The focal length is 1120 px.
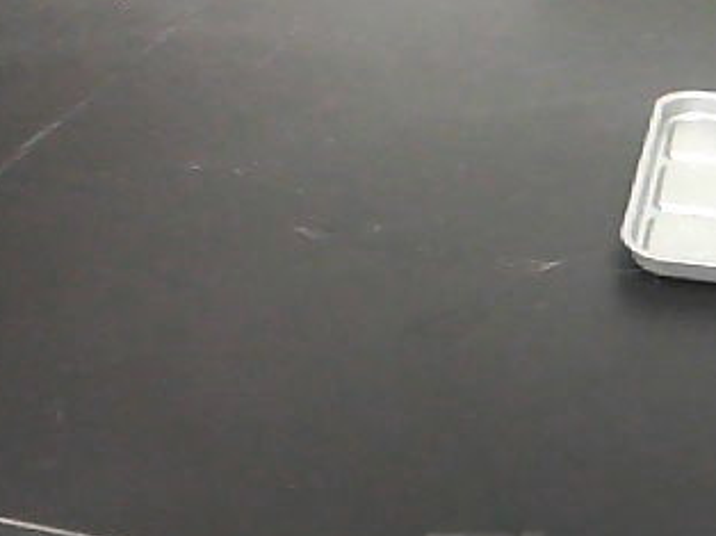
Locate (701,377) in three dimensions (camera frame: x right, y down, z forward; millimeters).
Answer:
(108, 35, 348)

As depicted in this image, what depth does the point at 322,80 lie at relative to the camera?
55.9 centimetres

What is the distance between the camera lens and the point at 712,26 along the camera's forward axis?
594 mm

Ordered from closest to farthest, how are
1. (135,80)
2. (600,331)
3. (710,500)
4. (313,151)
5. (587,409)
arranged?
(710,500), (587,409), (600,331), (313,151), (135,80)

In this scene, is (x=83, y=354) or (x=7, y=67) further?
(x=7, y=67)

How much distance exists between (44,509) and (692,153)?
0.297m

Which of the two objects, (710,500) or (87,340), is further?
(87,340)

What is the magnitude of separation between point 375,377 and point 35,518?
0.111m

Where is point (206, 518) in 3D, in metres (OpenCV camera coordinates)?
(-0.042, 0.070, 0.310)

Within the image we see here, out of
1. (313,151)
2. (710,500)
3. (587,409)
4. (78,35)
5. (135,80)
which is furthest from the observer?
(78,35)

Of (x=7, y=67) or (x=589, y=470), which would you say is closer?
(x=589, y=470)

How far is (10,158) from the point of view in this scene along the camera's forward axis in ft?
1.663

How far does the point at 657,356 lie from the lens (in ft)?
1.171

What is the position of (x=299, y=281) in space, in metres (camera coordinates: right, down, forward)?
(-0.021, 0.005, 0.408)

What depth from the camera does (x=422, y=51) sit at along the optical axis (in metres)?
0.587

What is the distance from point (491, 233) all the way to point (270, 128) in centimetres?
13.6

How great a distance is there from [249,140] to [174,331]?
0.146 metres

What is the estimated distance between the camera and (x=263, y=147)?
50.1 centimetres

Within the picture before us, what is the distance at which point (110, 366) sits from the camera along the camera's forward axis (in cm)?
37.2

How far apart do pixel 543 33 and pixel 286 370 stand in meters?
0.306

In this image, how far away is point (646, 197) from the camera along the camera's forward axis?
43.3 centimetres

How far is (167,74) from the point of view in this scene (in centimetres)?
57.8

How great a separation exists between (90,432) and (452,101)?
0.856 feet
